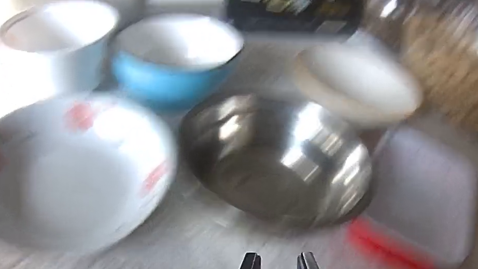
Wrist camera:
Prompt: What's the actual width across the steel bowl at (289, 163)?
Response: The real width of the steel bowl at (289, 163) is roughly 0.165 m.

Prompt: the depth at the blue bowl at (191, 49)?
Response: From the viewpoint of this photo, the blue bowl at (191, 49) is 0.454 m away.

